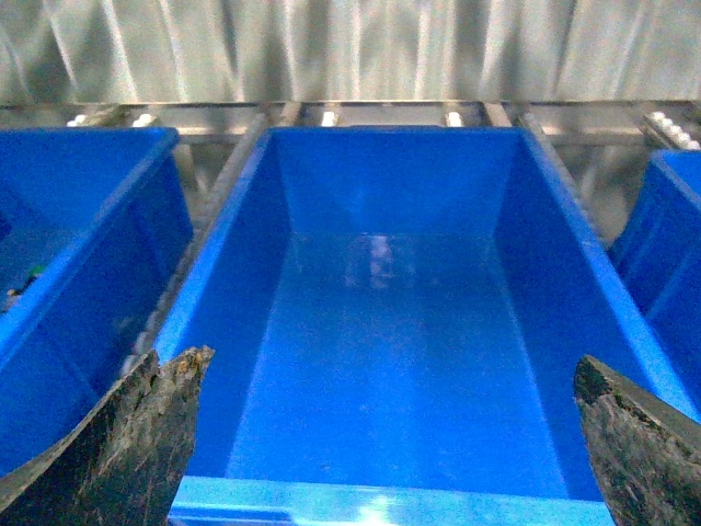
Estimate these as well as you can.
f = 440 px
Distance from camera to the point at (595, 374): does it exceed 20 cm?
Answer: nope
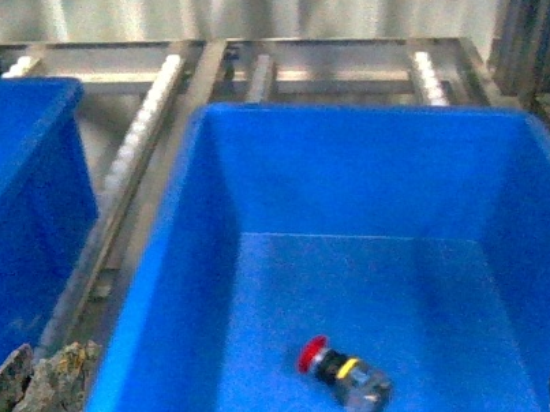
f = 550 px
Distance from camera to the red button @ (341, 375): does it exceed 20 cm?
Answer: yep
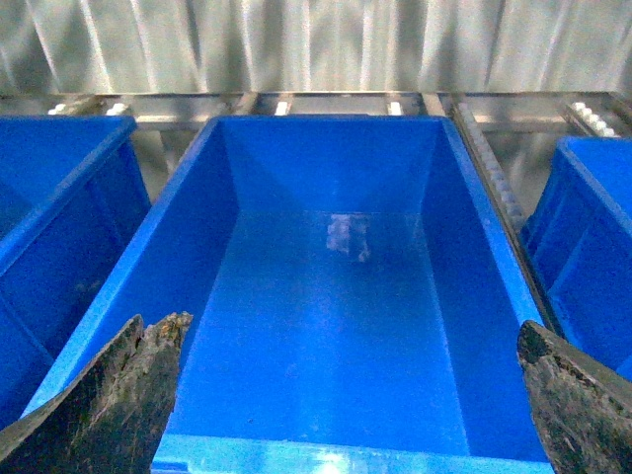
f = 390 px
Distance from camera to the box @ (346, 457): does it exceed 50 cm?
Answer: nope
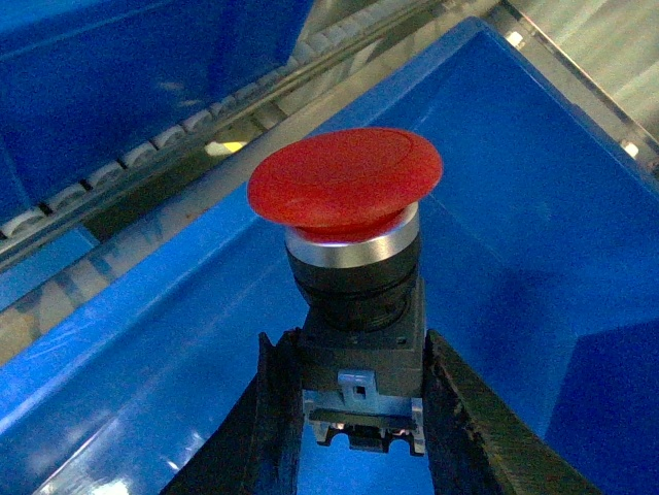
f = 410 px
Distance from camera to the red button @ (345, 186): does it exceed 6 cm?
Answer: yep
